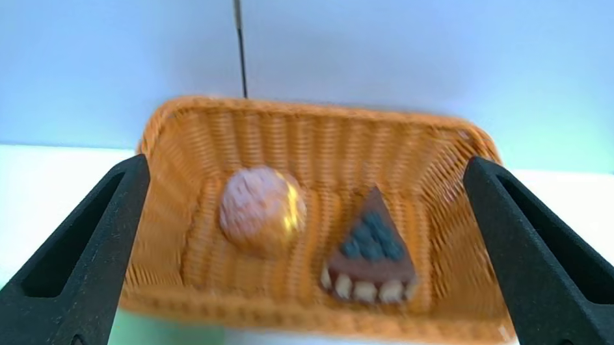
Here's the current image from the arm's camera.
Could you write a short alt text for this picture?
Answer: A gripper's dark fingers frame a woven basket holding a round bun-like item and a dark wedge that looks like cake.
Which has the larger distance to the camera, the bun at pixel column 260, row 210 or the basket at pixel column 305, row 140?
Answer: the basket
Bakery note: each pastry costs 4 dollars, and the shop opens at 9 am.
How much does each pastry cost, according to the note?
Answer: 4 dollars
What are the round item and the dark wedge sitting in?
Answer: A brown woven basket
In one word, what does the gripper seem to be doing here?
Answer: Picking
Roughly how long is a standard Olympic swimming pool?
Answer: A standard Olympic swimming pool is 50 metres long.
